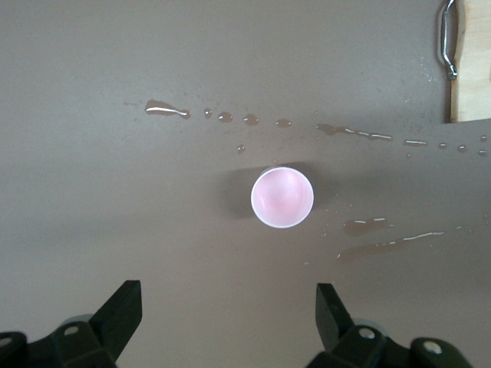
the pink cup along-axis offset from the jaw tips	0.267 metres
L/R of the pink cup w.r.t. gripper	right
